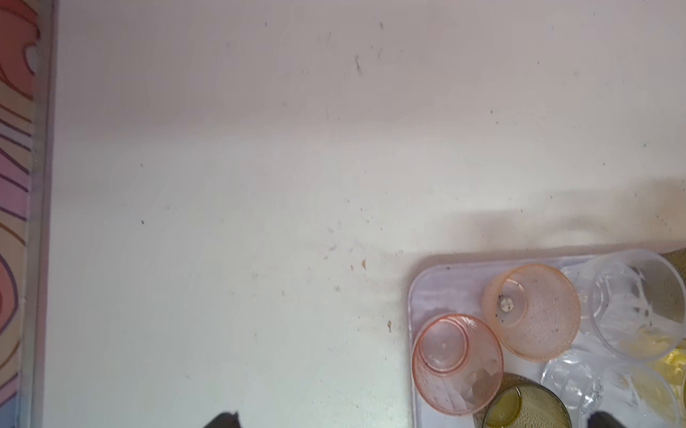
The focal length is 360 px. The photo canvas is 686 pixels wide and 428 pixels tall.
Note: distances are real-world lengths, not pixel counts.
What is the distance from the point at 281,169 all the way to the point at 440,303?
208 mm

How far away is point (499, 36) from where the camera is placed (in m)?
0.383

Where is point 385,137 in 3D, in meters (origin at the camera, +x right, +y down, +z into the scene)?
(0.049, -0.076, 0.381)

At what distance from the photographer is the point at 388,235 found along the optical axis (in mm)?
365

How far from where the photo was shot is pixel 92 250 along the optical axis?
400mm

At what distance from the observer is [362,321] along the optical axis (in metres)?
0.356

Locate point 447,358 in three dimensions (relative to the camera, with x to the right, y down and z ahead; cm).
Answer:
(10.4, 13.3, 33.0)

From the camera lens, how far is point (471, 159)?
36.6cm

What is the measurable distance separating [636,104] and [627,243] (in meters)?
0.149

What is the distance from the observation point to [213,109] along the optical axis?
0.409m

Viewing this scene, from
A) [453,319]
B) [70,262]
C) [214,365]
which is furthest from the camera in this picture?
[70,262]

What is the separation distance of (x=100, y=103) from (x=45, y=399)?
0.270 metres

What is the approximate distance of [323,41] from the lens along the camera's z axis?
1.331ft

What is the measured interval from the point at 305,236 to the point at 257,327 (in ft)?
0.311

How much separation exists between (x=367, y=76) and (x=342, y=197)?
0.126 metres

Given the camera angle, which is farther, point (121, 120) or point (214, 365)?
point (121, 120)

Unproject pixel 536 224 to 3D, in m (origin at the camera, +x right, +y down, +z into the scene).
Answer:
(0.206, 0.010, 0.347)

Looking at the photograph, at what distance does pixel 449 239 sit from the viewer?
14.03 inches

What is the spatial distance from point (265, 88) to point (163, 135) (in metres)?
0.111

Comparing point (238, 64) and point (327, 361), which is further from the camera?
point (238, 64)

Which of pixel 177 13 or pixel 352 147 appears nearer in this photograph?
pixel 352 147

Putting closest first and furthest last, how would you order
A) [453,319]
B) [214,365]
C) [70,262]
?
[453,319], [214,365], [70,262]

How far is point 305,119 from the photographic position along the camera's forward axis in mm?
395
